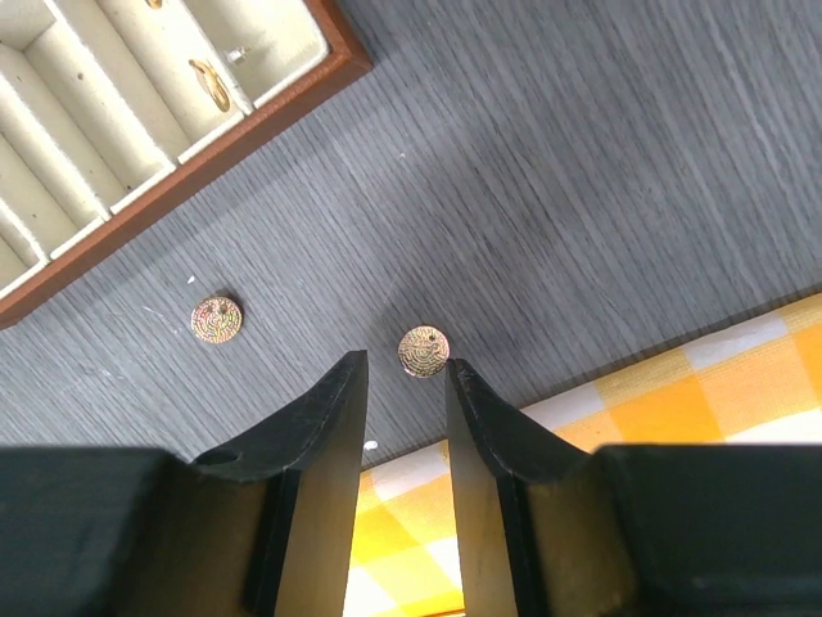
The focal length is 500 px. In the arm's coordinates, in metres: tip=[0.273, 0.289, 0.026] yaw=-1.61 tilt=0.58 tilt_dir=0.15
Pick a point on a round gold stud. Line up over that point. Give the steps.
Round gold stud: pixel (424, 350)
Where the gripper would land: (406, 358)
Offset right in the image: about 0.005 m
Offset up in the image: about 0.003 m
Image right, in the arm's axes = (cos(yaw), sin(yaw)) = (cos(-1.61), sin(-1.61)) = (-0.039, -0.999)
Image up, in the arm's axes = (-sin(yaw), cos(yaw)) = (0.999, -0.039)
Move = offset right * image right + offset up * image up = 0.005 * (-0.039, -0.999) + 0.003 * (0.999, -0.039) = (0.003, -0.005) m
Goal = tip + move = (0.273, 0.289) + (0.003, -0.005) = (0.276, 0.284) m
Distance to move = sqrt(0.003^2 + (-0.005)^2) = 0.006 m
Lined up to begin with (within 0.02 m)? 0.006 < 0.02, so yes
